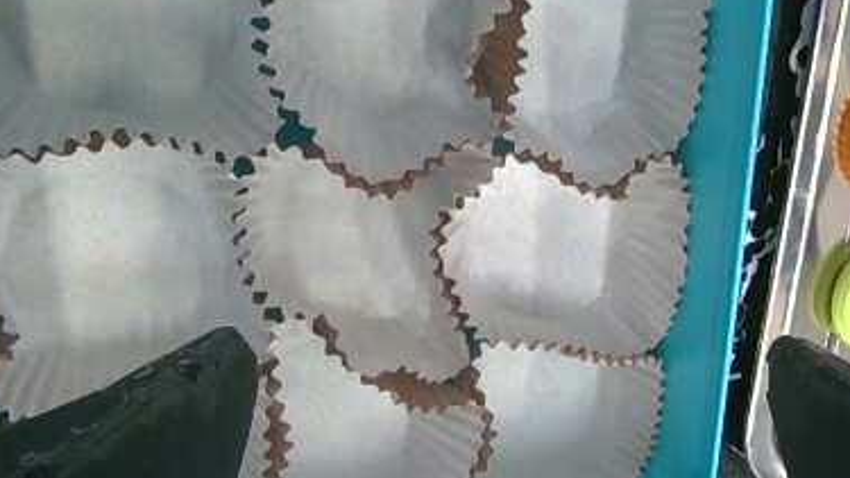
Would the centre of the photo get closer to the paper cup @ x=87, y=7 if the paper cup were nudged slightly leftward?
no
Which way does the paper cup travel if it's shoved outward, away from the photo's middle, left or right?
left
